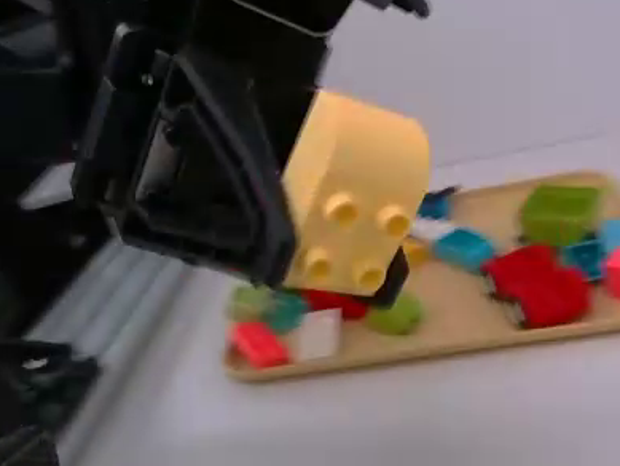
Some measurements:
(1) the yellow block at (362, 163) how wide
Options: 0.013 meters | 0.035 meters | 0.021 meters | 0.056 meters
Solution: 0.035 meters
(2) Distance of the yellow block at (362, 163) from the lens?
Options: 0.156 meters | 0.085 meters | 0.284 meters
Solution: 0.156 meters
(3) Give me the longest visible dimension of the yellow block at (362, 163).
Options: 0.106 meters | 0.049 meters
Solution: 0.049 meters
